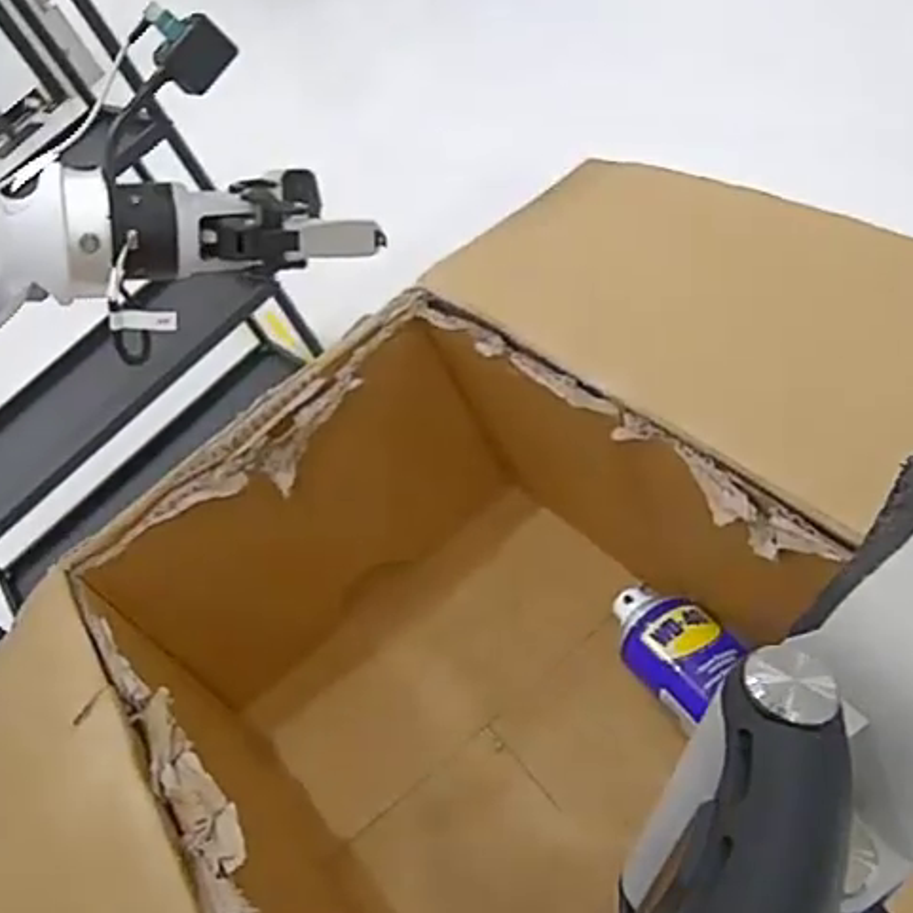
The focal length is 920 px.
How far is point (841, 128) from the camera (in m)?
1.705
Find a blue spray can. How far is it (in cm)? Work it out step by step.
Location: (676, 646)
Opposite edges: (640, 679), (703, 610)
Span in the image = √((703 - 640)² + (679 - 610)²) = 93 px
Physical span ≈ 4.2 cm
Depth = focal length · physical span / span in the image = 920 · 4.2 / 93 = 41.5 cm
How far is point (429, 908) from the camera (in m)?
0.419
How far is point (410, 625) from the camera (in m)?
0.526
